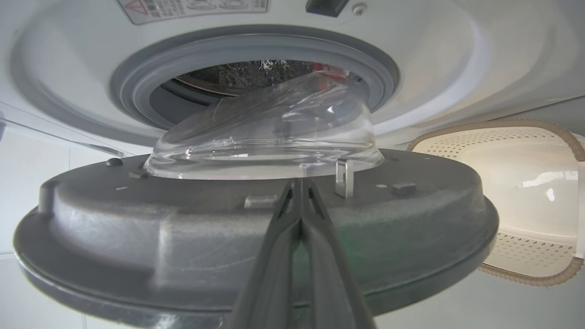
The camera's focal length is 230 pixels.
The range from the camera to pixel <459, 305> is 47cm.
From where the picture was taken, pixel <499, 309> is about 40cm away.
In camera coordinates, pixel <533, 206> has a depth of 37cm.
